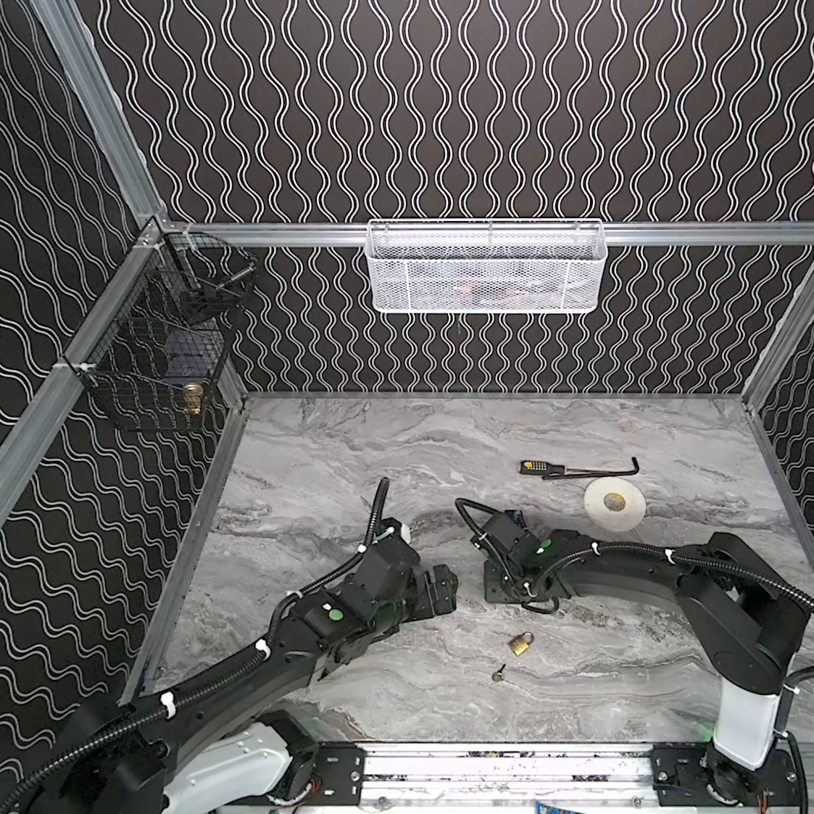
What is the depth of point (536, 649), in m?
0.875
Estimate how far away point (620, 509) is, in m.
1.032
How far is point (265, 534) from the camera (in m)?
1.002
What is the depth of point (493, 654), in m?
0.867
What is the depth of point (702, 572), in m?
0.527
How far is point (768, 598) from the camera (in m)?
0.522
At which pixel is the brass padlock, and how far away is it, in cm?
(520, 644), 86.6 cm
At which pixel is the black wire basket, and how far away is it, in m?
(156, 354), 0.956 m
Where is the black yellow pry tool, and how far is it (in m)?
(545, 470), 1.069 m
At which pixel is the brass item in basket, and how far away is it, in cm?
(193, 392), 82.0 cm
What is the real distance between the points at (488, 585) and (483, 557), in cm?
10.4
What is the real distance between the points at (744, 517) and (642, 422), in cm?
28.1
